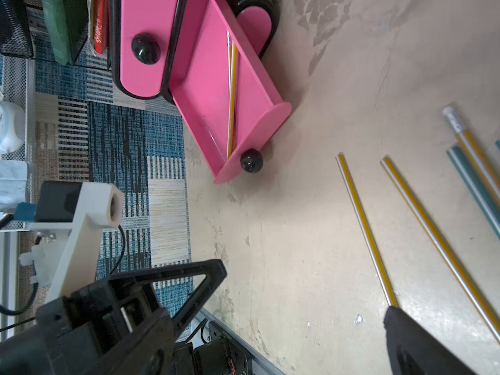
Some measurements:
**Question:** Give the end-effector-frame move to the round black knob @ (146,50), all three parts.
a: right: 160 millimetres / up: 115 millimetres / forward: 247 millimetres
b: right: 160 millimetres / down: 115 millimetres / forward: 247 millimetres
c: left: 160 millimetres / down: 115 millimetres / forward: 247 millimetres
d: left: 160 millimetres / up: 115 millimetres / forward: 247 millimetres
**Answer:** d

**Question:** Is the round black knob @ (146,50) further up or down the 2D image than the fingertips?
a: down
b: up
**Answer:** b

